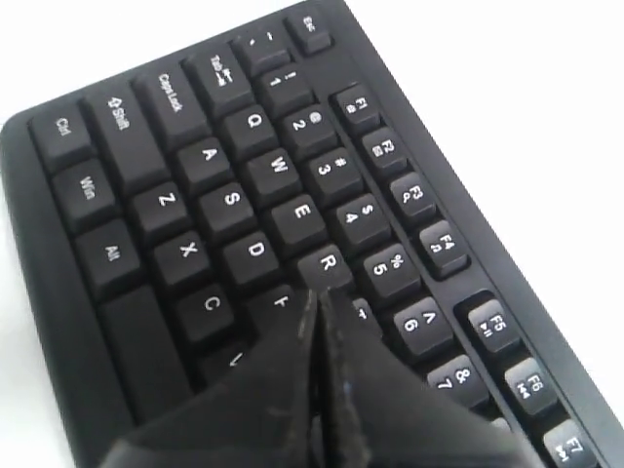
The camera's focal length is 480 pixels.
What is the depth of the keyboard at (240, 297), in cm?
15.0
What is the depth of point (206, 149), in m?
0.162
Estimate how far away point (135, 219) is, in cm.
15.4
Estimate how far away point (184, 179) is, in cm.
15.9
